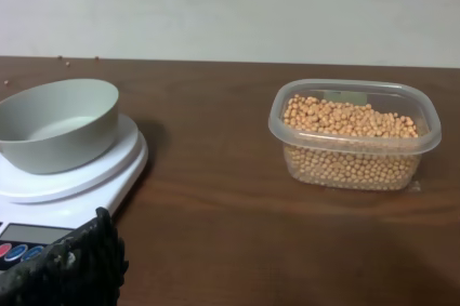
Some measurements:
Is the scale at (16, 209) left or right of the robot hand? left
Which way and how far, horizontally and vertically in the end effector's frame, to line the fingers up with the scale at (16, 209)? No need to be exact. 23 cm left; 14 cm down
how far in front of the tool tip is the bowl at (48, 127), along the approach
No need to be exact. 26 cm
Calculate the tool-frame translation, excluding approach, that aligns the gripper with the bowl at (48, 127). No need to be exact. 26 cm left; 10 cm down
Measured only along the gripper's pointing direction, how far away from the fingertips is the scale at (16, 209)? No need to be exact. 17 cm
